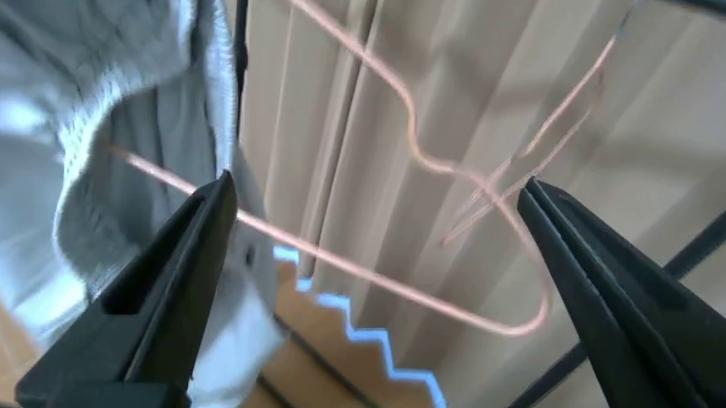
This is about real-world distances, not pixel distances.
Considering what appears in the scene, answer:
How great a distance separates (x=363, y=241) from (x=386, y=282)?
122 mm

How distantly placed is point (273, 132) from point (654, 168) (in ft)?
2.80

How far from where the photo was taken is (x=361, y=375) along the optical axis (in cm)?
112.4

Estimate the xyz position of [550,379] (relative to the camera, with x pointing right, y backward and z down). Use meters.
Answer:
(0.422, -0.887, 0.395)

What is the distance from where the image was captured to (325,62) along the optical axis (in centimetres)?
81.3

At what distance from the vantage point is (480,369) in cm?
103.0

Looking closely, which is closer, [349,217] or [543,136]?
[543,136]

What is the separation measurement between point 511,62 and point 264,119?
66.3 cm

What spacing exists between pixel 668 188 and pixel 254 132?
924 millimetres

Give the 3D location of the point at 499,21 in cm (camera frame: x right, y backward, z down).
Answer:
(21.2, -62.0, -28.3)

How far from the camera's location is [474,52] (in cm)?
67.0

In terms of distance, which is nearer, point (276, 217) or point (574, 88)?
point (574, 88)

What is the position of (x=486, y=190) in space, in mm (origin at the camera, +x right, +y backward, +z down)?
(231, -746, -25)

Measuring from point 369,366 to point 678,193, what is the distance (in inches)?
34.05

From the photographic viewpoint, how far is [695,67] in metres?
0.52

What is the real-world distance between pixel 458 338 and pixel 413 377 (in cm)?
22.9

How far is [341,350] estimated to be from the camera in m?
1.17

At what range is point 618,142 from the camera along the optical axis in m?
0.61

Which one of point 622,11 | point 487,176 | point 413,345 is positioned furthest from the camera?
point 413,345

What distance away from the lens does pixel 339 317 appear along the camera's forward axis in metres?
1.25

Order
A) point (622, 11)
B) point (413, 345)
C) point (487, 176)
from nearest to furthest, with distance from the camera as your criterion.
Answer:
point (622, 11) → point (487, 176) → point (413, 345)

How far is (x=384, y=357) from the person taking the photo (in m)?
1.18
